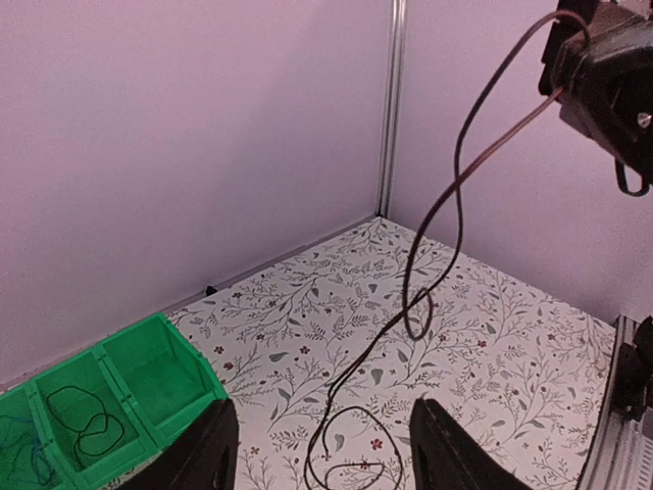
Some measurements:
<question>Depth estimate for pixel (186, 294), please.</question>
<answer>66.6 centimeters</answer>
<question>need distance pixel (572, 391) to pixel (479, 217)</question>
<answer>49.1 centimeters</answer>
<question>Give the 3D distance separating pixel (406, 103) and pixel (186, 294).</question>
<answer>72.2 centimeters</answer>
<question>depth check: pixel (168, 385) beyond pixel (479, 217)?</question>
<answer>no</answer>
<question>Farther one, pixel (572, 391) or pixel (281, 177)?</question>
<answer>pixel (281, 177)</answer>
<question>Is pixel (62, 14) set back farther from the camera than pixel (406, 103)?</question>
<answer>no</answer>
